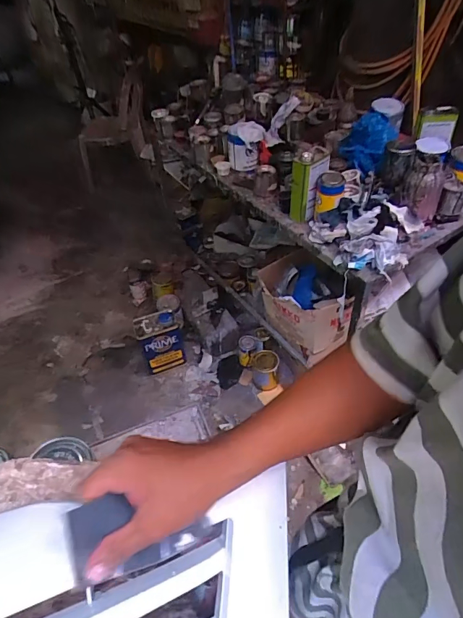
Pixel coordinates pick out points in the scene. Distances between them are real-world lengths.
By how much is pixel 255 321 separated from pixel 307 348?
375mm

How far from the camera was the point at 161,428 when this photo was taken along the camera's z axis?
772mm

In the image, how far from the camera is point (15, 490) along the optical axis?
1.571ft

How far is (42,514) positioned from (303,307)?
1.033m

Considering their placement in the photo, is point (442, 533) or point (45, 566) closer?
point (442, 533)

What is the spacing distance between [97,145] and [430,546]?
263.7 centimetres

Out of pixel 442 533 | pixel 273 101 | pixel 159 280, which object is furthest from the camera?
pixel 159 280

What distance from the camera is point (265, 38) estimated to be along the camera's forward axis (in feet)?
6.537

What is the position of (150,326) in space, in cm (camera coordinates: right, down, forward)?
(-30.3, 6.4, 153.7)

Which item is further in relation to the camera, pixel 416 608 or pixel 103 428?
pixel 103 428

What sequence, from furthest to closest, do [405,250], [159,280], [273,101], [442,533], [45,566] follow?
[159,280] → [273,101] → [405,250] → [45,566] → [442,533]

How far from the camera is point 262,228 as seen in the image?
6.868ft

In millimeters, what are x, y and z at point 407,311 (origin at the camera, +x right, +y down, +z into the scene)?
(156, 2, 356)

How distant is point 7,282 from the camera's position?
2.115 metres

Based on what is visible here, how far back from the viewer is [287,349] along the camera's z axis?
152.6cm

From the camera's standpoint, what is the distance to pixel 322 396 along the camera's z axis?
1.224 ft

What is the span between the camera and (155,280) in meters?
1.876

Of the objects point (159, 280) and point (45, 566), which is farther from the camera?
point (159, 280)

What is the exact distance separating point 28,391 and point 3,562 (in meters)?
1.410

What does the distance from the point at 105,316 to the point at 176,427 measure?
1233mm

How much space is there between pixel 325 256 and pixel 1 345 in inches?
60.29

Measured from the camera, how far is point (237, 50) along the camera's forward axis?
1963 millimetres

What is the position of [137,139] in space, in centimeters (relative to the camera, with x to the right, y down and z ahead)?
(-56.5, -102.9, 246.5)
